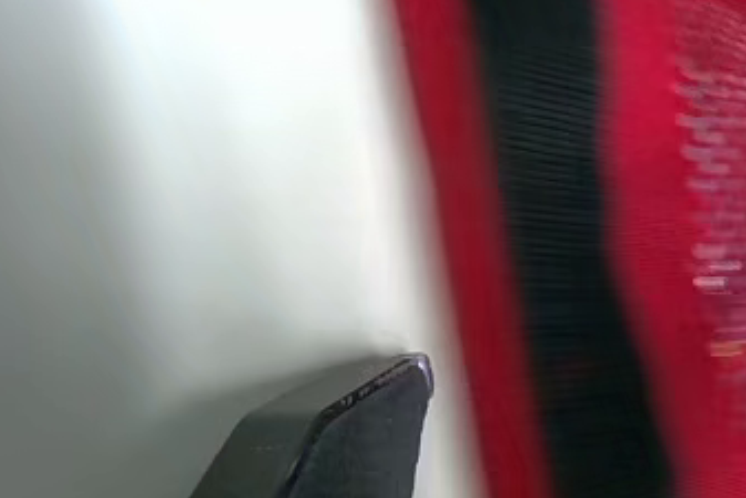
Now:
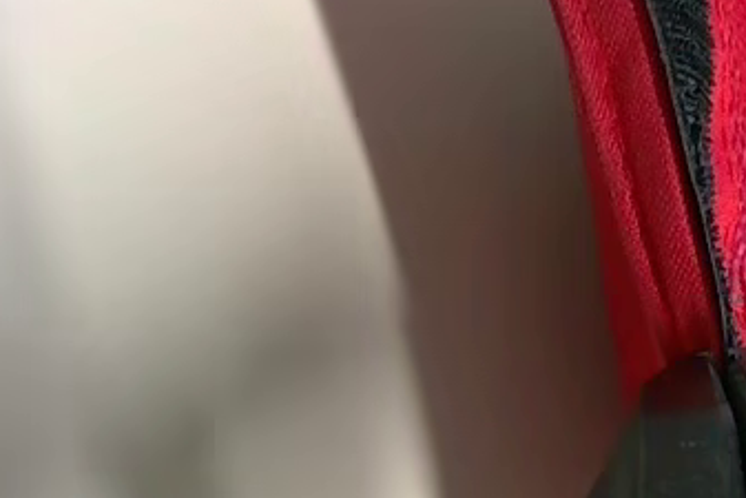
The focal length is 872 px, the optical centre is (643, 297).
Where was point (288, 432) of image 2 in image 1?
hidden
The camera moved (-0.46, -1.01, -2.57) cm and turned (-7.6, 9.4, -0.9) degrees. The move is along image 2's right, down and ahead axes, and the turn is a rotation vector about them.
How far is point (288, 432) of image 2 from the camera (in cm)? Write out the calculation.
In image 1: hidden, so can't triangulate
Depth ≈ 11.3 cm
